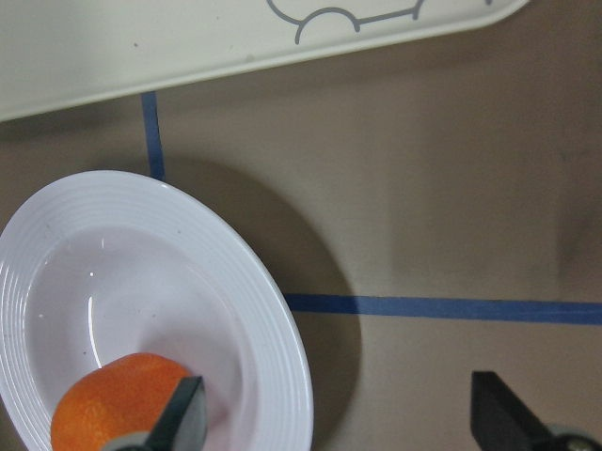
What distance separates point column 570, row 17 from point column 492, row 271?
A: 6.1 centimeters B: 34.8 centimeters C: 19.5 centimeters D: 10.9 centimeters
D

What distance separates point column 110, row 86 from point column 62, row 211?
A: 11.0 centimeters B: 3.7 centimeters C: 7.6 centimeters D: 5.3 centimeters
C

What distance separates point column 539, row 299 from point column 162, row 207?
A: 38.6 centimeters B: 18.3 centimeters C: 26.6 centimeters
B

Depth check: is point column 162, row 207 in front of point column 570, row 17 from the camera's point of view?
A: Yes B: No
B

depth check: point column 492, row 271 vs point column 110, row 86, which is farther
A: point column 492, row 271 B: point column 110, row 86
B

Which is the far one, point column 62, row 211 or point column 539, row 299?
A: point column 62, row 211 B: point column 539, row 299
A

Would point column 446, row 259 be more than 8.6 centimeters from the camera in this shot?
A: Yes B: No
A

